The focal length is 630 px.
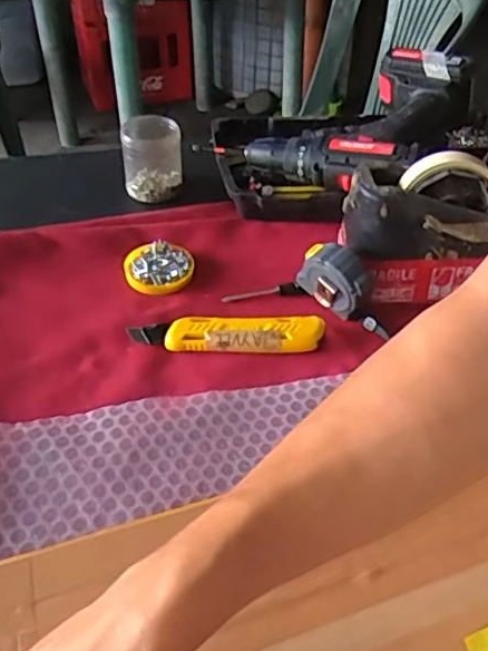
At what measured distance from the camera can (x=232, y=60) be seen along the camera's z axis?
2.450m

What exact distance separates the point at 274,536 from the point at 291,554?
0.014 meters

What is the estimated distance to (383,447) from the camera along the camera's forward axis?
28.1cm

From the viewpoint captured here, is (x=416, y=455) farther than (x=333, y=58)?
No

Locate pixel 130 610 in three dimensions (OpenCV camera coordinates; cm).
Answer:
(-4.1, 10.4, 24.9)

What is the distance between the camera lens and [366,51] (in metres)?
2.317

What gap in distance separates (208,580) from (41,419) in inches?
9.67

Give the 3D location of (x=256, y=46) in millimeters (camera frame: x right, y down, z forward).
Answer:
(49, -1079, 2342)

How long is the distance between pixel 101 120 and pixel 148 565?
8.042 feet

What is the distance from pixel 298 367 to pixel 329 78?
4.242ft

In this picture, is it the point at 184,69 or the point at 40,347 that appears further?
the point at 184,69

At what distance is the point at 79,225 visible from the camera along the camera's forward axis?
61.8 centimetres

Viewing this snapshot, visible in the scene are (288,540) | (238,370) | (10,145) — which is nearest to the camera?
(288,540)

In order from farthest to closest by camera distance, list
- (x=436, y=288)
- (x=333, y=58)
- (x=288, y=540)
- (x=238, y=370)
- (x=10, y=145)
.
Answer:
(x=10, y=145) > (x=333, y=58) > (x=436, y=288) > (x=238, y=370) > (x=288, y=540)

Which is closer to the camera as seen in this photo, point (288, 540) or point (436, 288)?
point (288, 540)

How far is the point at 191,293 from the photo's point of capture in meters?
0.571

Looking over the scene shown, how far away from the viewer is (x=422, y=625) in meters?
0.349

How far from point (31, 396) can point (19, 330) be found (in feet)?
0.240

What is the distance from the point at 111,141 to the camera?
95.27 inches

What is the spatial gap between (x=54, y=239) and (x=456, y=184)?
14.66 inches

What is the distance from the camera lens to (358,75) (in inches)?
93.13

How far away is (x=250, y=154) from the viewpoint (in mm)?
646

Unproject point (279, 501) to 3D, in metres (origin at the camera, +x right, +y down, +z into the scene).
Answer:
(0.015, 0.073, 0.270)
